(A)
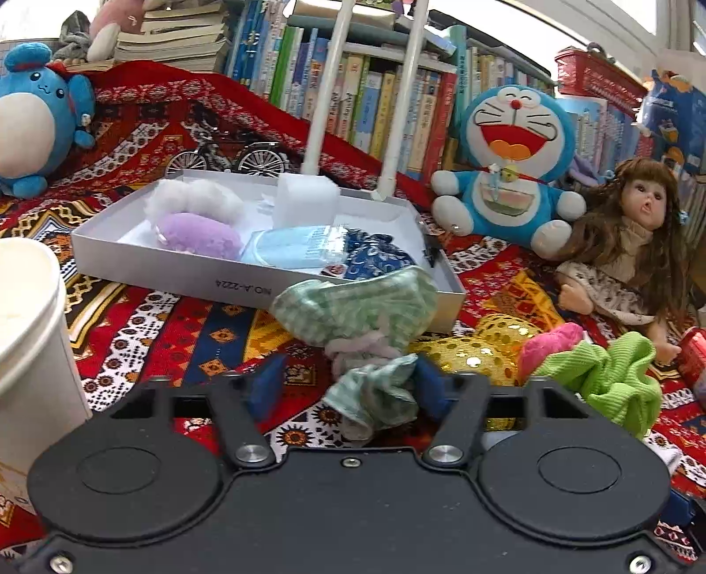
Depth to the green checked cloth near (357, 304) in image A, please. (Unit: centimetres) around 15 cm
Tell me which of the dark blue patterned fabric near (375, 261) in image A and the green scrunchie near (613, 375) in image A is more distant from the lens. the dark blue patterned fabric
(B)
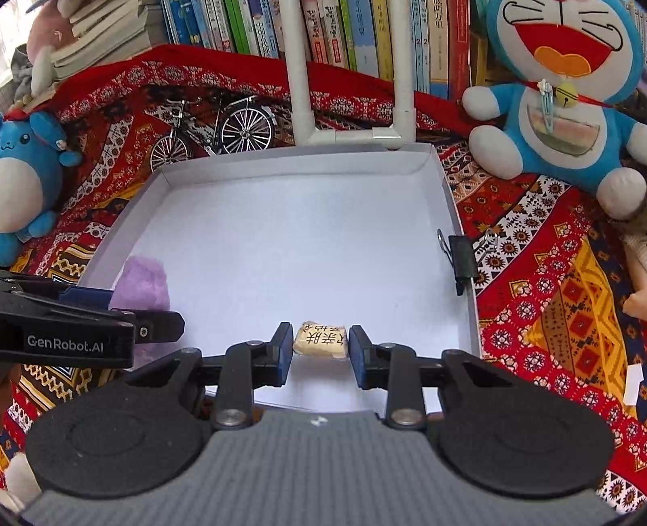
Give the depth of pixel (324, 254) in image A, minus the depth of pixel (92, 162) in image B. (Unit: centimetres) -14 cm
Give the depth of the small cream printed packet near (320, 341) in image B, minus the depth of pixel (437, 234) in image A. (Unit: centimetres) -28 cm
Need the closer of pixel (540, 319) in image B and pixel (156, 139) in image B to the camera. pixel (540, 319) in image B
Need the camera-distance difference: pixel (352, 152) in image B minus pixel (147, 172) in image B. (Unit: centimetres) around -8 cm
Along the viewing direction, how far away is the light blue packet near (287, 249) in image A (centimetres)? around 23 cm
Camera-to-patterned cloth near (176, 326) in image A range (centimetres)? around 18 cm
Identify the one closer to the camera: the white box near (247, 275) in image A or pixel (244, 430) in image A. pixel (244, 430) in image A
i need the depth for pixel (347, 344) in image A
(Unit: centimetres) around 15 cm
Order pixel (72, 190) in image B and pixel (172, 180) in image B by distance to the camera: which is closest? pixel (172, 180) in image B
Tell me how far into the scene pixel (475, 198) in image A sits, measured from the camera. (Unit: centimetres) around 42 cm
